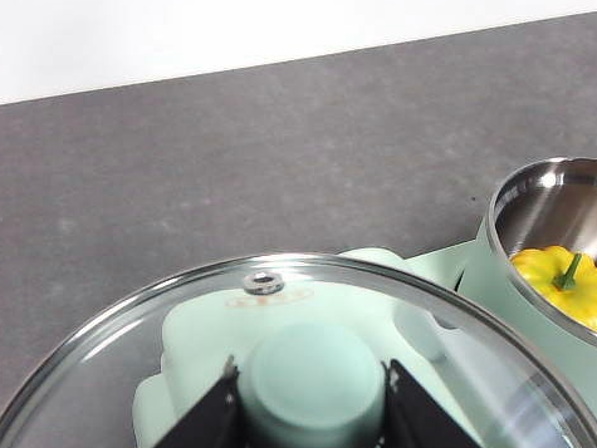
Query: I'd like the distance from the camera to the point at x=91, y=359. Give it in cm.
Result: 16.7 centimeters
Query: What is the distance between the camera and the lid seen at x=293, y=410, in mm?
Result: 104 millimeters
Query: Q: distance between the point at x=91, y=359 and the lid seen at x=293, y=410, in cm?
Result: 8.7 centimeters
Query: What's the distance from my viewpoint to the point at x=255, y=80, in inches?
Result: 26.7 inches
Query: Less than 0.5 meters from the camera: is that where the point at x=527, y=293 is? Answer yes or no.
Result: yes
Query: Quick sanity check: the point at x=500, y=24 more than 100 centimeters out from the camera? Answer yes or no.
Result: no
